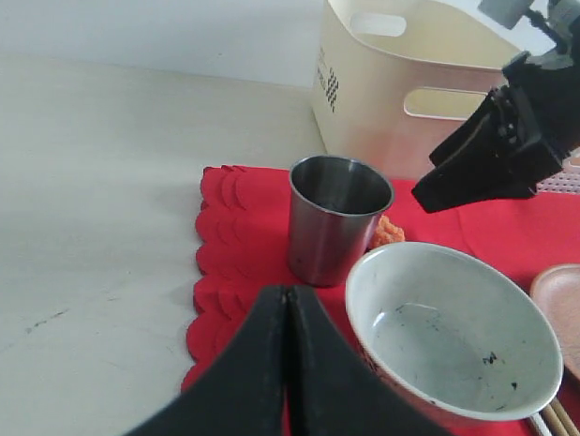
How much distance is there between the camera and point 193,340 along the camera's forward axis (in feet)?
0.981

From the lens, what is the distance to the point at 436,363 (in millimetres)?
307

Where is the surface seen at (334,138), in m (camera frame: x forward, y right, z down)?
(0.497, 0.049, -0.087)

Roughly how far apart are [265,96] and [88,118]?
0.752ft

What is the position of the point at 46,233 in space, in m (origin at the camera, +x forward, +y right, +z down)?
(0.362, -0.190, 0.011)

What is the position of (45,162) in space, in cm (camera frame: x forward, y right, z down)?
(43.3, -23.0, -5.2)

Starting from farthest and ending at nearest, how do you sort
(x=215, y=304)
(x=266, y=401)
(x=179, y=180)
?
1. (x=179, y=180)
2. (x=215, y=304)
3. (x=266, y=401)

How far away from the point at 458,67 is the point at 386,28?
0.254m

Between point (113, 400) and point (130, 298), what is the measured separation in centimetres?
7.4

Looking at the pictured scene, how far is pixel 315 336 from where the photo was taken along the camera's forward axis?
3.56 inches

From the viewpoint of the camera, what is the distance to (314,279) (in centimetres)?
34.0

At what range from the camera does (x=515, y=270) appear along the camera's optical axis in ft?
1.301

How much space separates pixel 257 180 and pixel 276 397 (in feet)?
1.225

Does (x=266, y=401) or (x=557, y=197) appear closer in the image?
(x=266, y=401)

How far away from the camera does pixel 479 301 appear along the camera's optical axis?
31.2cm

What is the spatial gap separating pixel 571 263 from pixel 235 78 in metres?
0.475

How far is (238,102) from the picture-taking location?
23.47 inches

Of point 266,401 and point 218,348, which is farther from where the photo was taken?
point 218,348

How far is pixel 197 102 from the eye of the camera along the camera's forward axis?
57.9 cm

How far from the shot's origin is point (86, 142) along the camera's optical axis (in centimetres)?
47.2

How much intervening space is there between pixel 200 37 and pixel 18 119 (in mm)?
255

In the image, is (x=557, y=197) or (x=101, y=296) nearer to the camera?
(x=101, y=296)

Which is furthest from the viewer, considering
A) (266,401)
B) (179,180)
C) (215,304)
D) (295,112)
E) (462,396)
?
(295,112)
